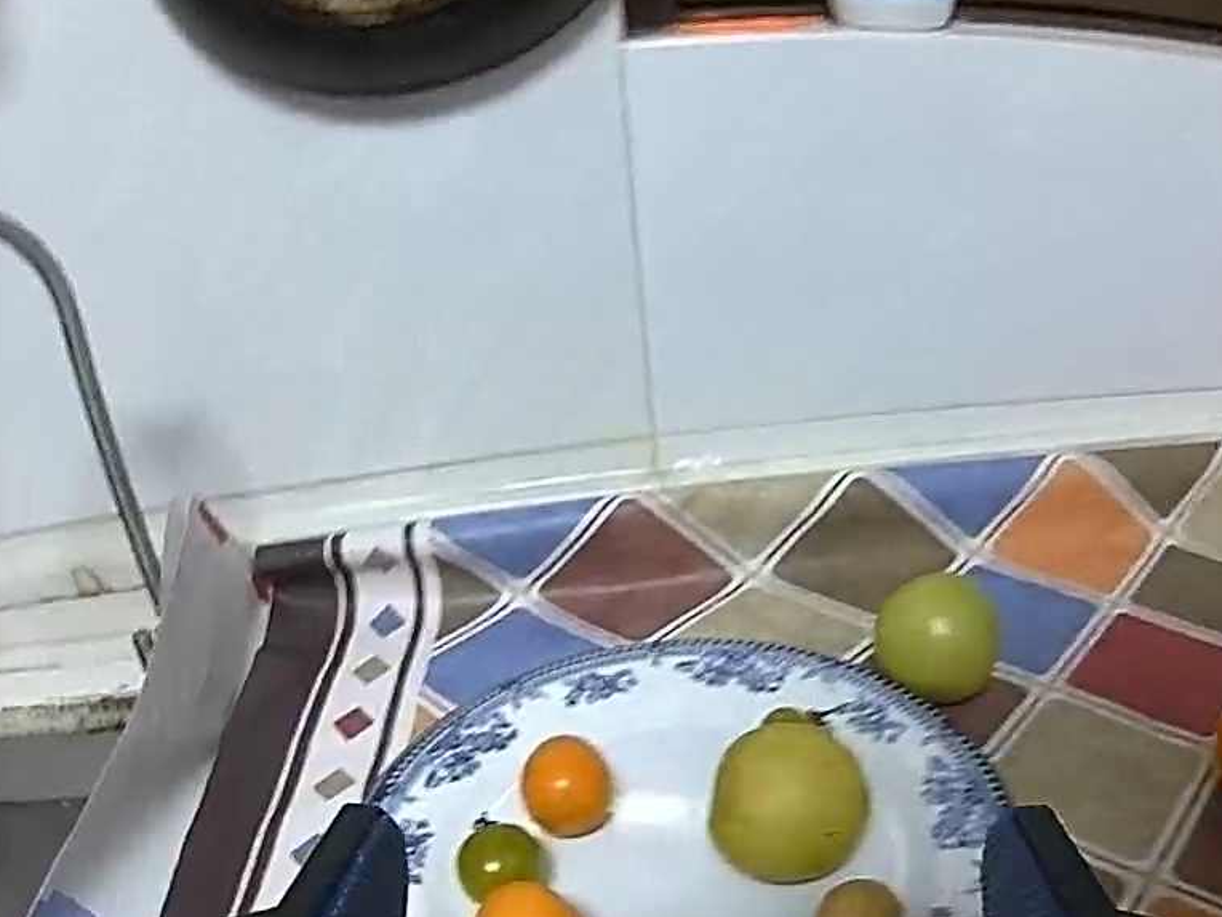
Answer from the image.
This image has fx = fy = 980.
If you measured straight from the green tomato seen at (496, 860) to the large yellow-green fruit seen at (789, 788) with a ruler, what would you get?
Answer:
~9.2 cm.
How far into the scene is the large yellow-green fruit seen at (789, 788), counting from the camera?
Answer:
~28.1 cm.
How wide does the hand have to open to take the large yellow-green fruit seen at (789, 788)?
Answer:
~4.7 cm.
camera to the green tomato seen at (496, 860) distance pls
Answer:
~28.7 cm.
